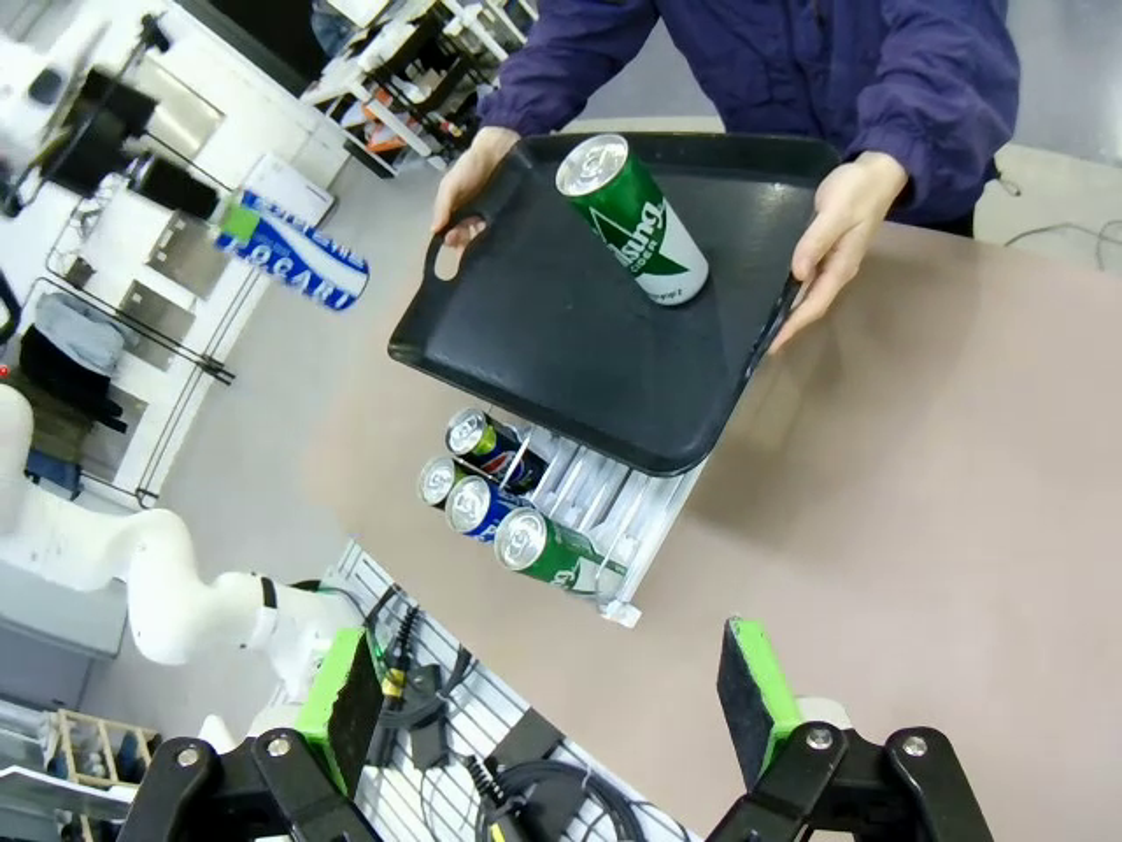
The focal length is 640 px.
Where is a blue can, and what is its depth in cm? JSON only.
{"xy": [477, 507], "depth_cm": 54.0}
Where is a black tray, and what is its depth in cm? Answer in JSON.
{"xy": [544, 325], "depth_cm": 56.7}
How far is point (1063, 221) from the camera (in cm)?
122.7
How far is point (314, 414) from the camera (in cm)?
289.5
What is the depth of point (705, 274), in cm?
47.4
